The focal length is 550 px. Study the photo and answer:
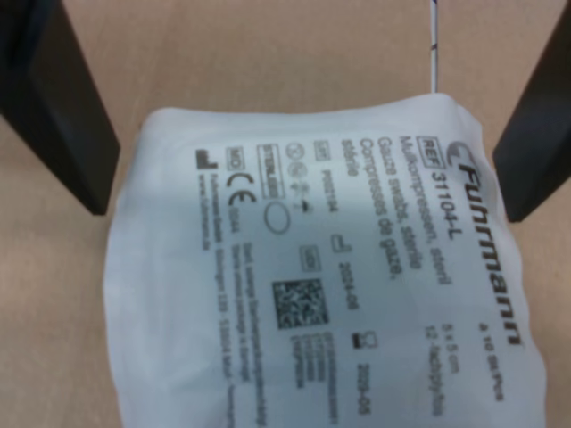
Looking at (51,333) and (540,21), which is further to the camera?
(540,21)

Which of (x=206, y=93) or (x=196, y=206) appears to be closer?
(x=196, y=206)

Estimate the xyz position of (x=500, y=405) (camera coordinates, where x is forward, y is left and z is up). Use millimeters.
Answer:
(86, -33, -30)

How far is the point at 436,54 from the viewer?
157 millimetres

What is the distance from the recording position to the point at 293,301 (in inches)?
3.50

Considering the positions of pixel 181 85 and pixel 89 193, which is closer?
pixel 89 193

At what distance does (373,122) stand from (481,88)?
0.059 metres

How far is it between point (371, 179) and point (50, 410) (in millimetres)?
78

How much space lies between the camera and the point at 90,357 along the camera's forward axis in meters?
0.116

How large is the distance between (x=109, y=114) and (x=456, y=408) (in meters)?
0.108

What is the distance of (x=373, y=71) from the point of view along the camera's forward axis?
0.154m

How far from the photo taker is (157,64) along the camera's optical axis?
151 mm

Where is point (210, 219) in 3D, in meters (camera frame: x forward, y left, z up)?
(0.096, 0.014, -0.001)

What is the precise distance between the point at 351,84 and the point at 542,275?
0.069m

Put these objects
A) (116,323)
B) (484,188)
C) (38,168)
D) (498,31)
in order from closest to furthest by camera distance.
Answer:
(116,323) → (484,188) → (38,168) → (498,31)

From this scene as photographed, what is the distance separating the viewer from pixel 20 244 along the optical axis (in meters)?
0.126

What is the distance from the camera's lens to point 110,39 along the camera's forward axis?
0.506 feet

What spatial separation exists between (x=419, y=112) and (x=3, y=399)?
4.00 inches

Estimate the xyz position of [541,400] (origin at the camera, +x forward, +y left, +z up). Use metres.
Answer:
(0.090, -0.041, -0.031)

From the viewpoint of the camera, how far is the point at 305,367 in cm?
8.5

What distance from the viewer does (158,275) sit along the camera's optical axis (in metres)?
0.090

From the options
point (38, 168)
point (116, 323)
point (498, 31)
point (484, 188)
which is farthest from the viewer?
point (498, 31)

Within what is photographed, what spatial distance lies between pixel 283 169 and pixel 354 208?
1.5 centimetres
